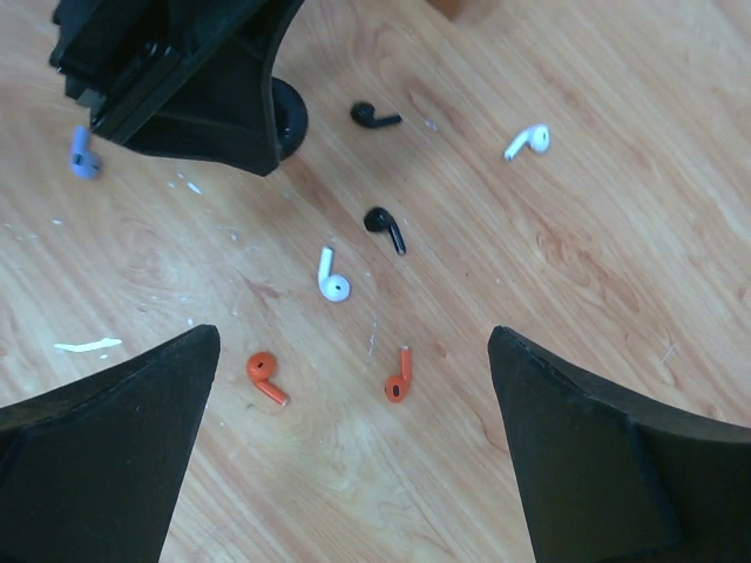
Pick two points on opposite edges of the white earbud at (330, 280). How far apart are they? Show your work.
Real size ≈ 2.8 cm
Edge pixels: (320, 259), (341, 301)
Size in pixels = √((341 − 320)² + (301 − 259)²) = 47 px
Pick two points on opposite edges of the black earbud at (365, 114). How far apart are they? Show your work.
Real size ≈ 2.8 cm
Edge pixels: (351, 109), (392, 125)
Size in pixels = √((392 − 351)² + (125 − 109)²) = 44 px
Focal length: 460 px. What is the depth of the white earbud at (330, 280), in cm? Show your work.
Depth = focal length × real size ÷ size in pixels = 460 × 2.8 ÷ 47 = 27.4 cm
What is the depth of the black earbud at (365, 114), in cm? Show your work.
Depth = focal length × real size ÷ size in pixels = 460 × 2.8 ÷ 44 = 29.3 cm
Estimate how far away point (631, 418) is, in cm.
7.6
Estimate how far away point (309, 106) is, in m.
0.29
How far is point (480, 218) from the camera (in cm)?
29.0
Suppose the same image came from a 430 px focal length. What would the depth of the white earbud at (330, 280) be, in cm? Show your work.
Depth = focal length × real size ÷ size in pixels = 430 × 2.8 ÷ 47 = 25.6 cm
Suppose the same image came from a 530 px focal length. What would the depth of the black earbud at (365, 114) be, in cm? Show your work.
Depth = focal length × real size ÷ size in pixels = 530 × 2.8 ÷ 44 = 33.7 cm
